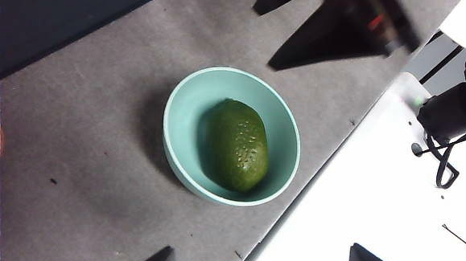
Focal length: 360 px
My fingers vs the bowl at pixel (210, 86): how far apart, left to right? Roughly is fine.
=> Probably 0.05 meters left.
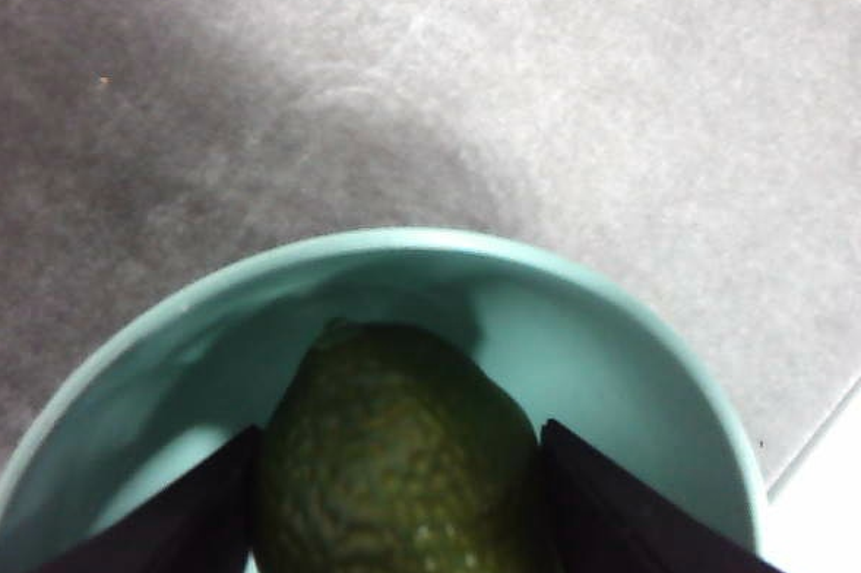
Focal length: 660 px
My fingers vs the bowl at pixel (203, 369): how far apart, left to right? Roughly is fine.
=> Probably 0.04 meters left.
